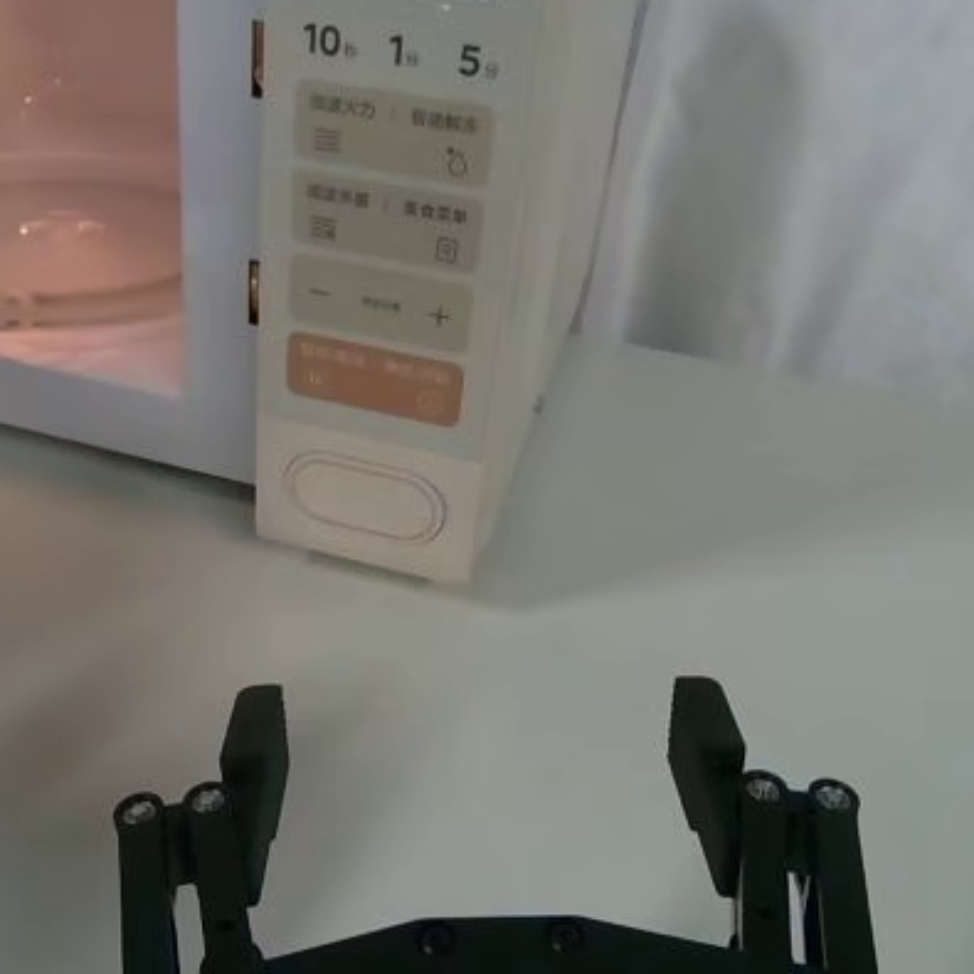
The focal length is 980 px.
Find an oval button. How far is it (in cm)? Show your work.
Pixel: (353, 494)
Edge pixels: (284, 477), (444, 515)
Span in the image = √((444 − 284)² + (515 − 477)²) = 164 px
Real span ≈ 5.8 cm
Distance from the camera = focal length × real span ÷ span in the image = 980 × 5.8 ÷ 164 = 34.7 cm
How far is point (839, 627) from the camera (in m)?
0.367
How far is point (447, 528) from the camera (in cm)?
33.6
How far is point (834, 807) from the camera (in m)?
0.143
